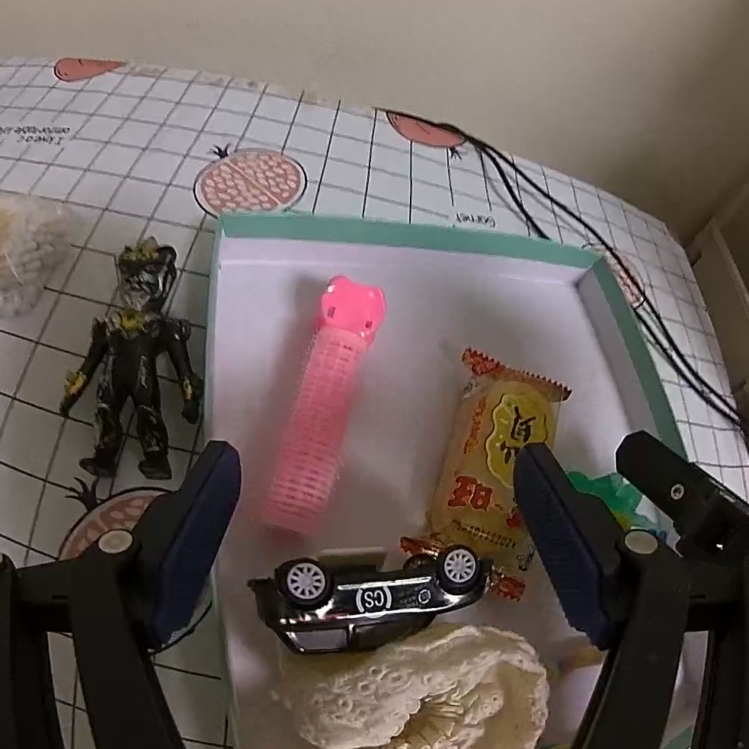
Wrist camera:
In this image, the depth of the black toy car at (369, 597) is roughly 11 centimetres.
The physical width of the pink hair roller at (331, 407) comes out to 2 centimetres.
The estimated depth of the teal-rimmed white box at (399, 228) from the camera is 23 centimetres.
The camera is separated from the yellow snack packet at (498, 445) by 18 centimetres.
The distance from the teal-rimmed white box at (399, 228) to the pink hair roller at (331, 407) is 10 centimetres.
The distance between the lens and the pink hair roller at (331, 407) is 17 centimetres.
